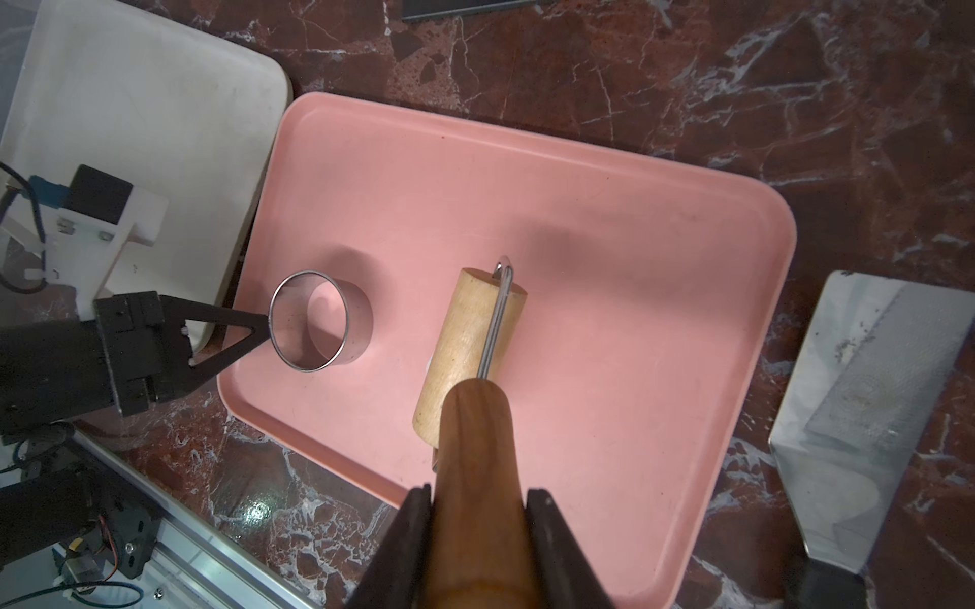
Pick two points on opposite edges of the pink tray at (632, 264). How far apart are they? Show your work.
True span ~ 38.1 cm
Opposite edges: (250, 245), (738, 411)
Span in pixels = sqrt((738 - 250)**2 + (411 - 245)**2) = 515 px
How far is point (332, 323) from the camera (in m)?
0.29
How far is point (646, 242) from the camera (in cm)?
22.4
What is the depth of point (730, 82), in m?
0.22
